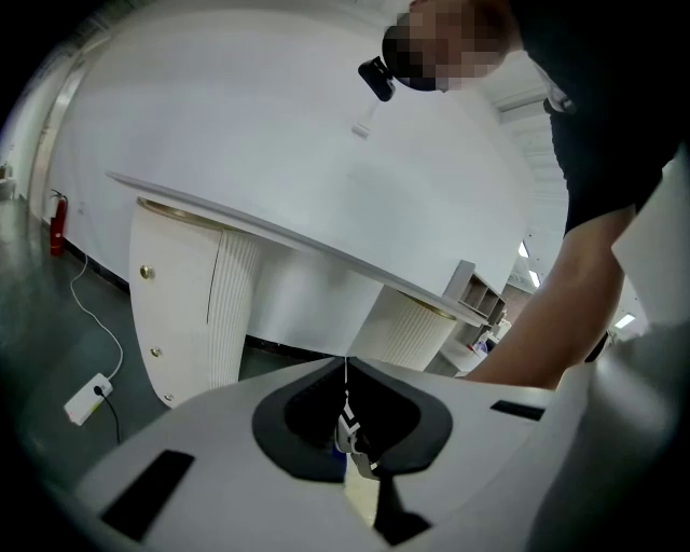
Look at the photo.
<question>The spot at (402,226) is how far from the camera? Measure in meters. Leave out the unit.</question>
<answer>0.839</answer>
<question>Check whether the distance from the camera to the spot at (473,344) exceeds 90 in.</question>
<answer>no</answer>
